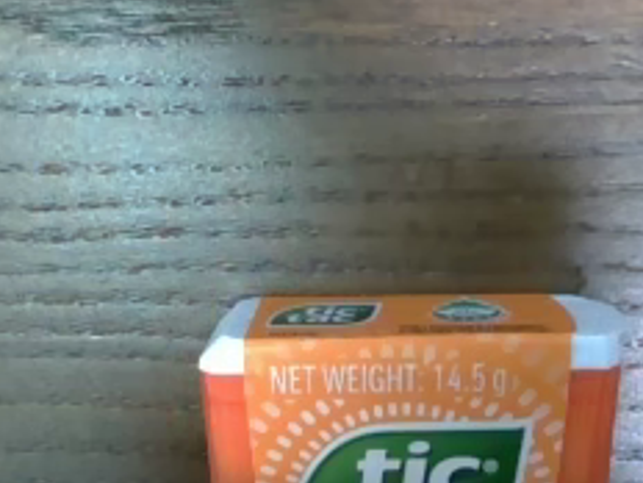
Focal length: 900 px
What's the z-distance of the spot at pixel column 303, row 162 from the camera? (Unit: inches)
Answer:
3.6 inches
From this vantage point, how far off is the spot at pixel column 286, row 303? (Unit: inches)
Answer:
3.6 inches
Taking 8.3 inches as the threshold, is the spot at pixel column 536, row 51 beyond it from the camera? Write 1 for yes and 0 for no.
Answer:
0
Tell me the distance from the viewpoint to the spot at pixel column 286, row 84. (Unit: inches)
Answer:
3.5 inches
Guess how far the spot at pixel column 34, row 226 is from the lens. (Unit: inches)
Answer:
3.7 inches
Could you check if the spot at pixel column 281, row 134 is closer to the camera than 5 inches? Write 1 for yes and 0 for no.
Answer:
1
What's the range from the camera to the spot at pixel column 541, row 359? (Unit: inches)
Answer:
3.0 inches
